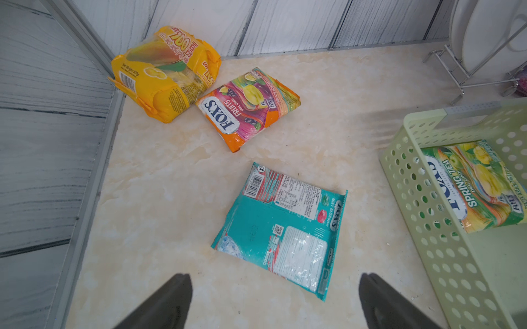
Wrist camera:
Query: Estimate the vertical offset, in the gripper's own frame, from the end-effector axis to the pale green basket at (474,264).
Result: 6.5 cm down
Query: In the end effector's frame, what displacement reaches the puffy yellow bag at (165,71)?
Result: 18.2 cm left, then 9.3 cm up, then 30.1 cm forward
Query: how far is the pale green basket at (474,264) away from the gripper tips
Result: approx. 21.7 cm
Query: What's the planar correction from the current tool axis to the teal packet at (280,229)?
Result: 1.5 cm right, then 8.7 cm down
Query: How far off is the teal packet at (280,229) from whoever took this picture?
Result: approx. 25.0 cm
